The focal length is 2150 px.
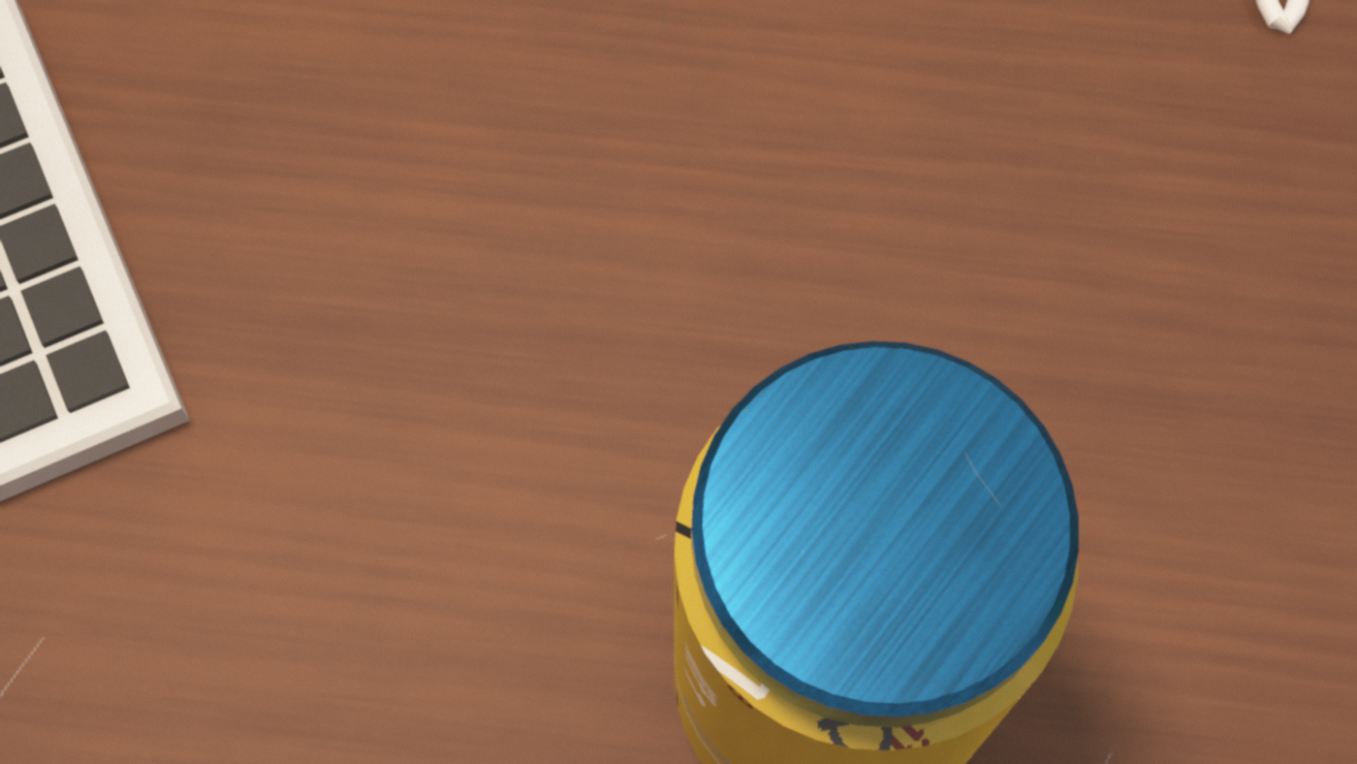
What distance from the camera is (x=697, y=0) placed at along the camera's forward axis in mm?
590

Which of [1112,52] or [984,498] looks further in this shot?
[1112,52]

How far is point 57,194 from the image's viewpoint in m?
0.56

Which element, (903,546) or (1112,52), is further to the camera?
(1112,52)

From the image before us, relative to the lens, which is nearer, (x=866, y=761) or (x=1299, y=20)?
(x=866, y=761)

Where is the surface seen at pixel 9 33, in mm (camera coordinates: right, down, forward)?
(-177, -92, 570)

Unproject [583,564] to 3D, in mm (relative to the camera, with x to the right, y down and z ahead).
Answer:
(-24, 46, 539)

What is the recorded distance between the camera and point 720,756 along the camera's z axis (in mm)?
477

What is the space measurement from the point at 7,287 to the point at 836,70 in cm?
22.5

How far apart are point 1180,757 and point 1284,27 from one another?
0.20 metres

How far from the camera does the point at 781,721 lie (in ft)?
1.29

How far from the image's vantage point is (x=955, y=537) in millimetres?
386

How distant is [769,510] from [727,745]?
0.09m

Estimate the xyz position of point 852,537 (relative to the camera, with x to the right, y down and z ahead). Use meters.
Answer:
(0.031, 0.028, 0.386)

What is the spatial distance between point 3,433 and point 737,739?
210 millimetres

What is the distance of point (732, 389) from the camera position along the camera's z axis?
554 mm

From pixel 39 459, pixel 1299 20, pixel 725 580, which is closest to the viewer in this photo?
pixel 725 580

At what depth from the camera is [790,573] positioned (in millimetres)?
383

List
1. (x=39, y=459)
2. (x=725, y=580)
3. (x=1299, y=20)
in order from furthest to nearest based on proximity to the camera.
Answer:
(x=1299, y=20) > (x=39, y=459) > (x=725, y=580)

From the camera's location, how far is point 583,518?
1.780ft

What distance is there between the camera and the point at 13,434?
20.97 inches

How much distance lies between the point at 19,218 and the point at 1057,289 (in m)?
0.27

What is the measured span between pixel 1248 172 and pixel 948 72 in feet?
0.28
